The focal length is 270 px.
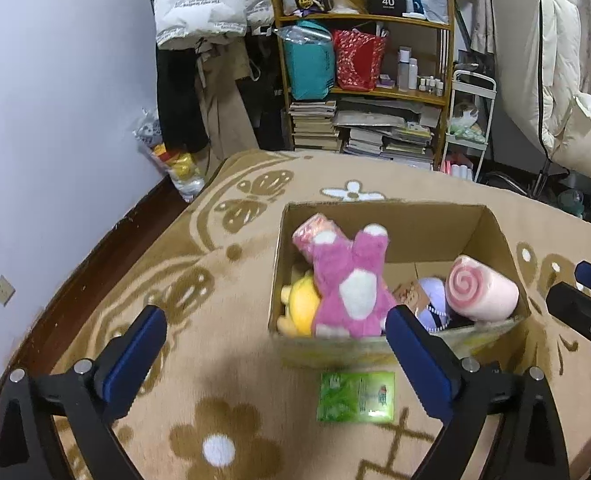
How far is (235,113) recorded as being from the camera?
104.6 cm

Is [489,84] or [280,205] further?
[489,84]

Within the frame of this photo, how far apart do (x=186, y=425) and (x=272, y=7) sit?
47.28 inches

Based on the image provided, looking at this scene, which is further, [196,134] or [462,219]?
[196,134]

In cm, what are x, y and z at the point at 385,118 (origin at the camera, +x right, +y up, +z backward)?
(40.0, 52.5, -105.8)

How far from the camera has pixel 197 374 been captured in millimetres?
274

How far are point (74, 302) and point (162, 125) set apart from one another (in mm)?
848

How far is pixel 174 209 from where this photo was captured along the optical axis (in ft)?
4.333

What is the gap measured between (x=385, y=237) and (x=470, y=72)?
1019mm

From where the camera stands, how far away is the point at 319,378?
26.9 centimetres

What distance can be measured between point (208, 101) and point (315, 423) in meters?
1.126

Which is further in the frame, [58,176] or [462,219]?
[58,176]

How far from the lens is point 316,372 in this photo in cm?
27.5

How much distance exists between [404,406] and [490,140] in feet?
4.763

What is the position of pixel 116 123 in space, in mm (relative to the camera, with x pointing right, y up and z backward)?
(-747, 490, -889)

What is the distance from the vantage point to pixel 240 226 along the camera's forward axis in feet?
1.481

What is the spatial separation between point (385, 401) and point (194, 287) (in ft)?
0.923

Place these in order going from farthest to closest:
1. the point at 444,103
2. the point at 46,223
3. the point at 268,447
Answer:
the point at 444,103 > the point at 46,223 > the point at 268,447

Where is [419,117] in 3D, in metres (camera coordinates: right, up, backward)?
(0.561, 0.537, -1.035)

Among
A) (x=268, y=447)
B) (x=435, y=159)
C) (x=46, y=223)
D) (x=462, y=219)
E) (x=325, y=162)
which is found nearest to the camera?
(x=268, y=447)

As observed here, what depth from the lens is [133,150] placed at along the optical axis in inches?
40.03

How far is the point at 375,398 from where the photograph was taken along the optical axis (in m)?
0.225

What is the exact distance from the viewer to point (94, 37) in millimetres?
619
